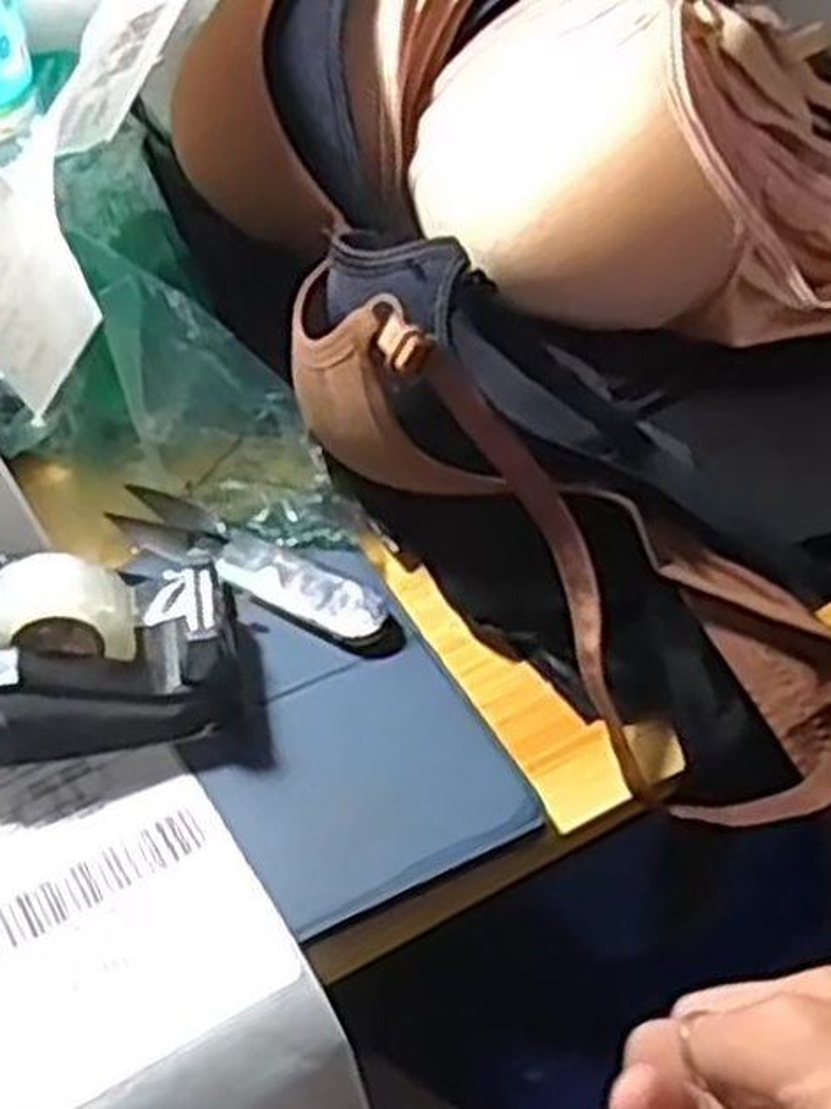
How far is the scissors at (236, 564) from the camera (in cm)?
46.5
